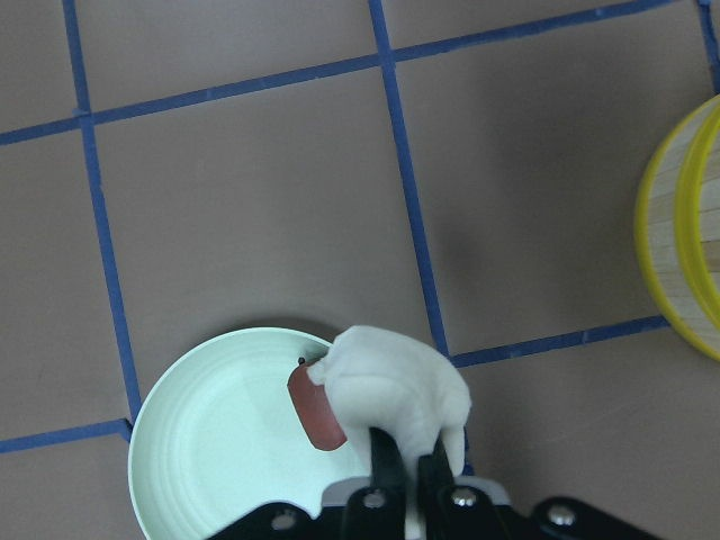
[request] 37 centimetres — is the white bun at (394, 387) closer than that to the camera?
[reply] Yep.
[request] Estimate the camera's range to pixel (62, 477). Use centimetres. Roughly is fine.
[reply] 40 centimetres.
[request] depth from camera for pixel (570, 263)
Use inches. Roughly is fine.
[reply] 16 inches.
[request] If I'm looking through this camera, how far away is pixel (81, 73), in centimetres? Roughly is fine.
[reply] 41 centimetres.
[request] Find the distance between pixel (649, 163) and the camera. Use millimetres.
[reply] 394 millimetres.
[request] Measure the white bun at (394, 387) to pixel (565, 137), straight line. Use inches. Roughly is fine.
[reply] 12 inches.
